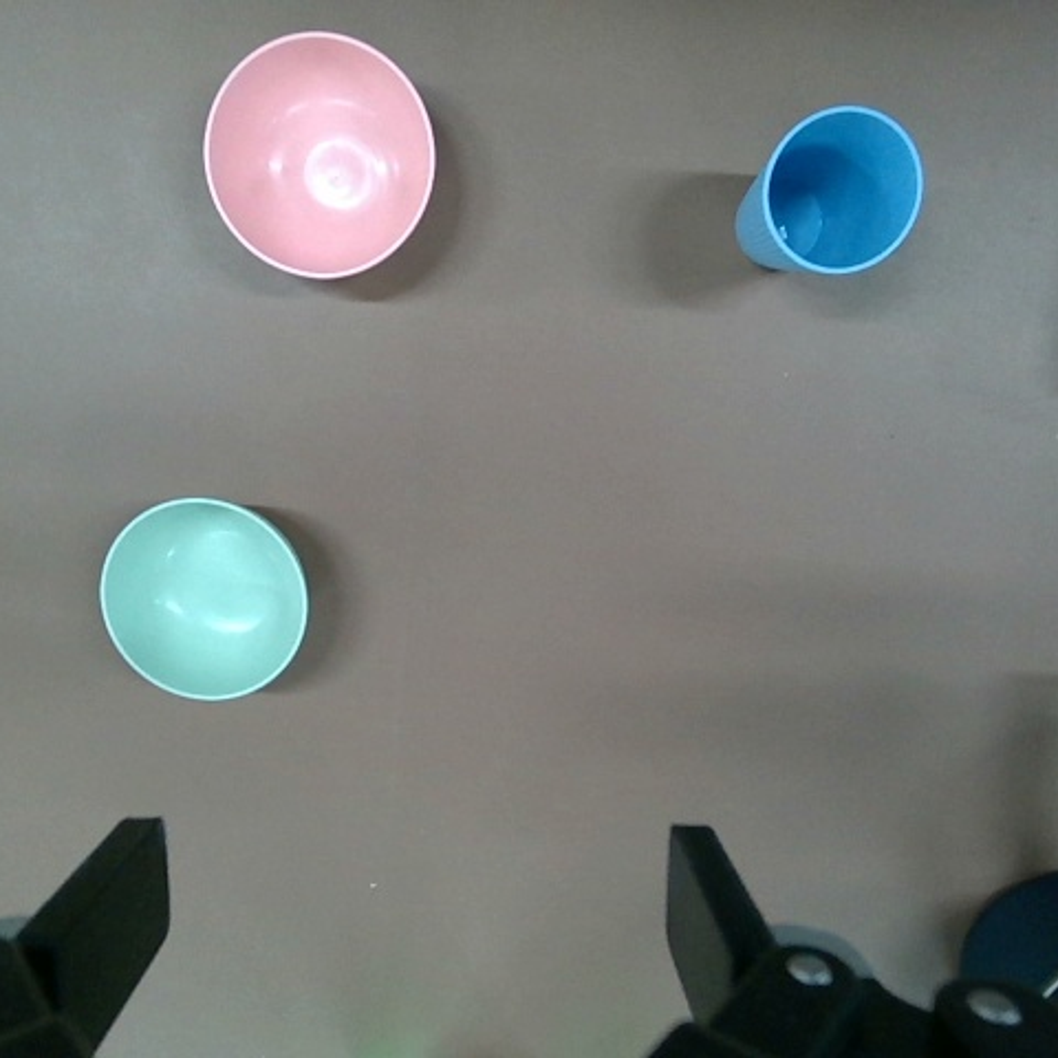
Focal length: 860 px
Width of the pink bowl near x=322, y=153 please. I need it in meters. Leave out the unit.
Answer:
0.14
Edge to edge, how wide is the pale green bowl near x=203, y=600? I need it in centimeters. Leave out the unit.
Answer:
13
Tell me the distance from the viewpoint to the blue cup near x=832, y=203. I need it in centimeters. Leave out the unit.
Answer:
53
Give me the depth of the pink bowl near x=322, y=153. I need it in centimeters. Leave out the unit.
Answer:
53
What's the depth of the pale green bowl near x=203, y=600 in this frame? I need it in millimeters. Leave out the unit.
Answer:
598
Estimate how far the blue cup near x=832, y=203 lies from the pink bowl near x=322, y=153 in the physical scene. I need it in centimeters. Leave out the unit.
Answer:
32
